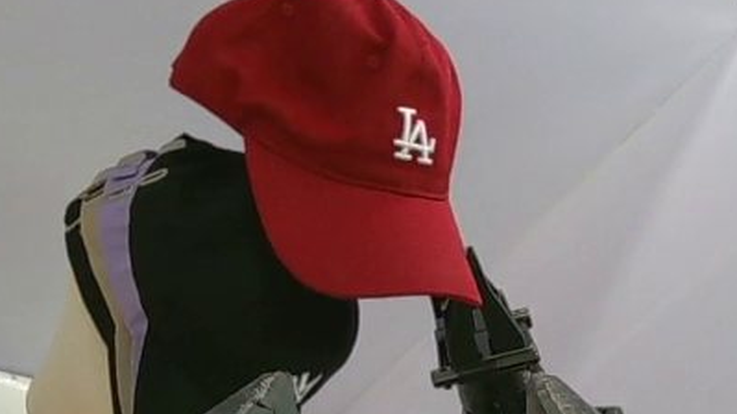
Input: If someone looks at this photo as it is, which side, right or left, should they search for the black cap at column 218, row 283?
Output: Left.
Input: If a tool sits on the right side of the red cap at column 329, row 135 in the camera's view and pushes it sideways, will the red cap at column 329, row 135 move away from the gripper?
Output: Yes.
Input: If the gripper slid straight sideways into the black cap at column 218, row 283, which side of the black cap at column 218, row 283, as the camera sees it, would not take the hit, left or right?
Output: Left.
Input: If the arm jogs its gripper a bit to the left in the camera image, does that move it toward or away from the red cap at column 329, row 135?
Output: Toward.
